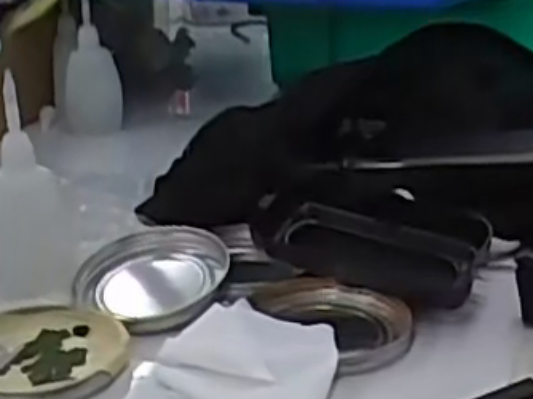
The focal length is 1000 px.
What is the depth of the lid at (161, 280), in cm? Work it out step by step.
Edges: (73, 280), (224, 280)
Real size ≈ 7.5 cm
Size in the image = 224 - 73 = 151 px
Depth = focal length × real size / size in the image = 1000 × 7.5 / 151 = 49.7 cm
